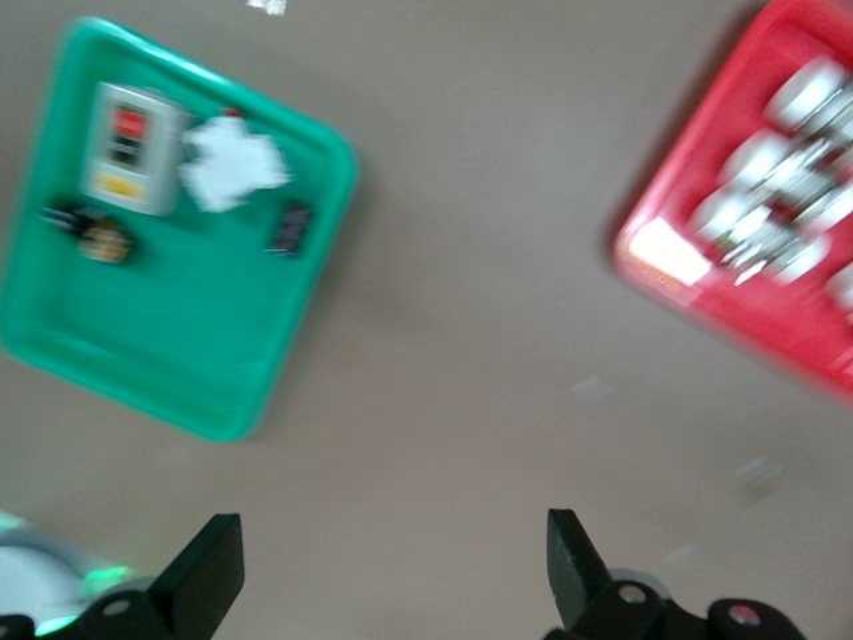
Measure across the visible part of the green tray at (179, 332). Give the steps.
Actual size ≈ 26.9 cm
Edges: (29, 177), (311, 294)
Size in the image = √((311 - 29)² + (294 - 177)²) = 305 px
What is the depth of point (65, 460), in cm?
57.9
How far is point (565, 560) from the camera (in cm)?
12.8
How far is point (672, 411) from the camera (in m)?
0.539
